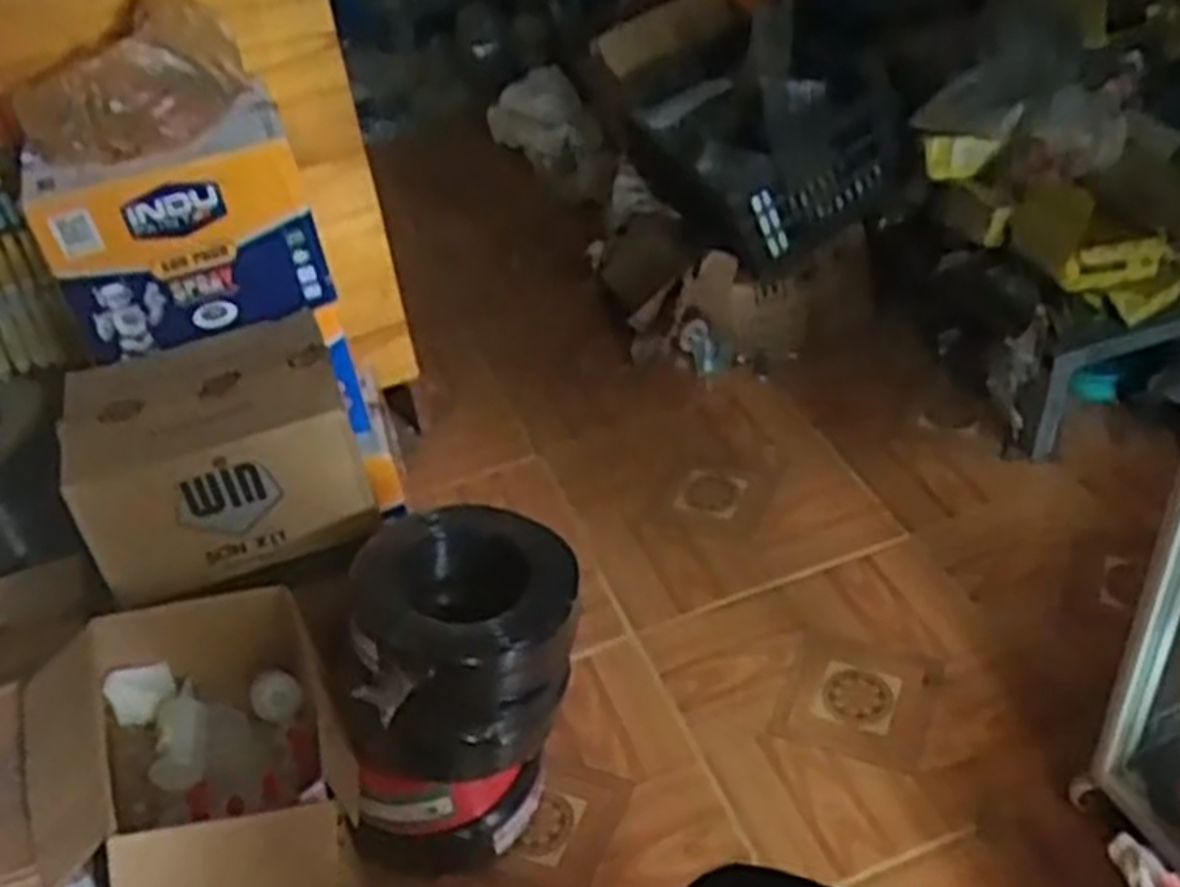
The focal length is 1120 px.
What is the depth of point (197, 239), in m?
1.201
